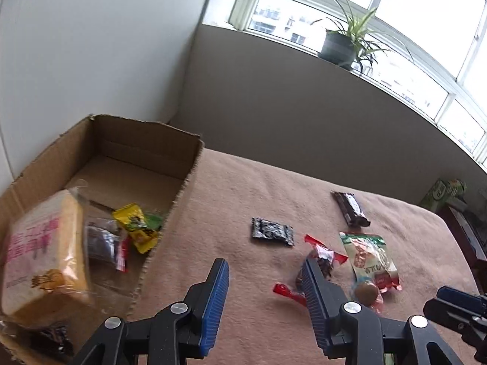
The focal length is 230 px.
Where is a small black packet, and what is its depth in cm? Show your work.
Pixel: (262, 229)
Opposite edges: (252, 227), (293, 236)
Span in the image = √((293 − 252)² + (236 − 227)²) = 42 px
Real span ≈ 4.9 cm
Depth = focal length × real span ÷ span in the image = 230 × 4.9 ÷ 42 = 26.8 cm
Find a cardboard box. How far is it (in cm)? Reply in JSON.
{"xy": [128, 160], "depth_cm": 25.4}
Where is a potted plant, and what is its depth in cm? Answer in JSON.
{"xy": [347, 46], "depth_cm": 59.1}
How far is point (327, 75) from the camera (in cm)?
60.7
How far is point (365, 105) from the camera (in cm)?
66.0
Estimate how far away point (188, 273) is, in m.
0.195
